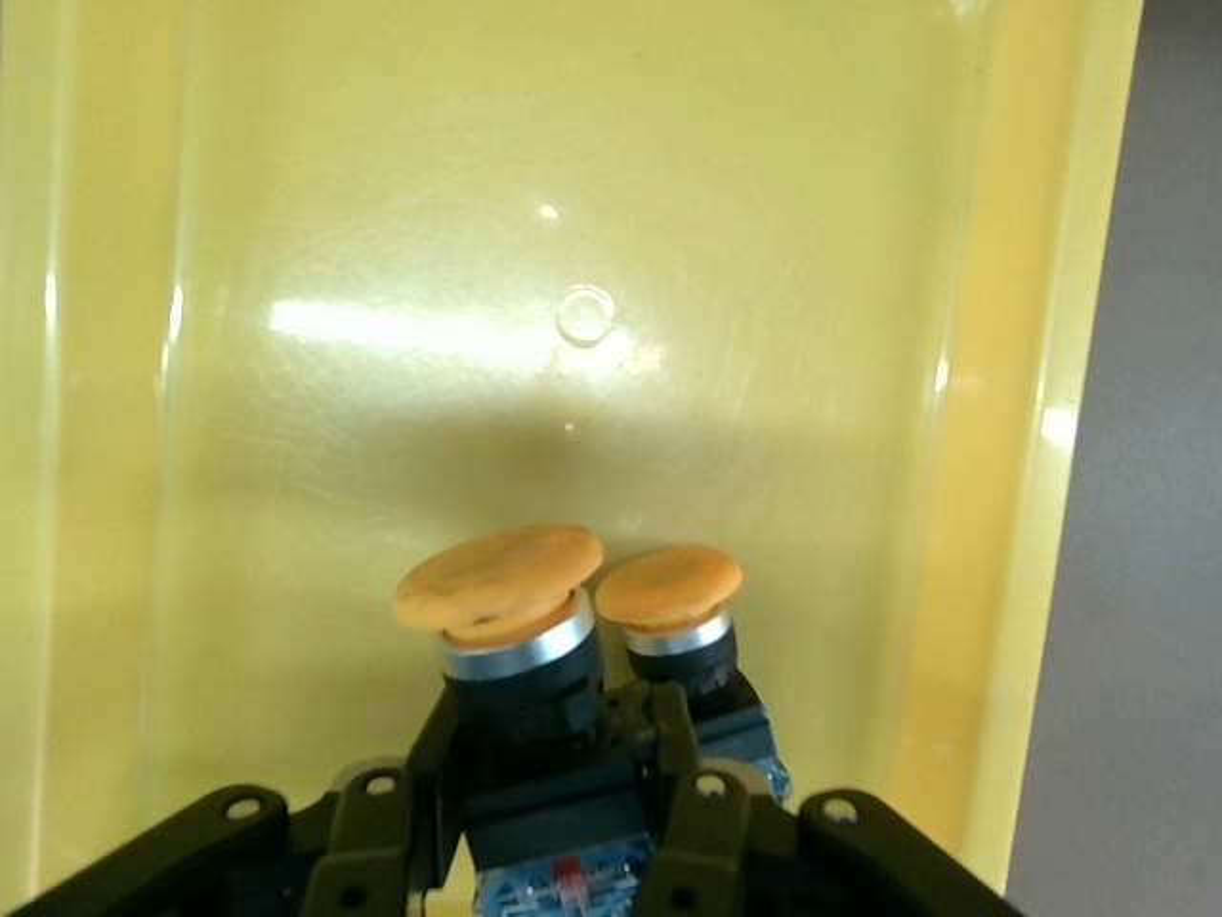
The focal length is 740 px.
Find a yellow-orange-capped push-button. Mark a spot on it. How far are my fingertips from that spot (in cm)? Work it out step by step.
Where the fingertips would meet: at (567, 730), depth ≈ 16.4 cm
Yellow-orange-capped push-button: at (493, 591), depth ≈ 13.7 cm
Ahead = object depth - fingertip depth = 13.7 - 16.4 = -2.7 cm
Right of the fingertips ≈ -1.2 cm
Down from the fingertips ≈ -3.6 cm
Distance = sqrt(ahead^2 + right^2 + down^2) = sqrt((-2.7)^2 + (-1.2)^2 + (-3.6)^2) = 4.7 cm
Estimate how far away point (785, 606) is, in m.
0.221
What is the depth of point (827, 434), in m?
0.218
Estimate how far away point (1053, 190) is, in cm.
19.3
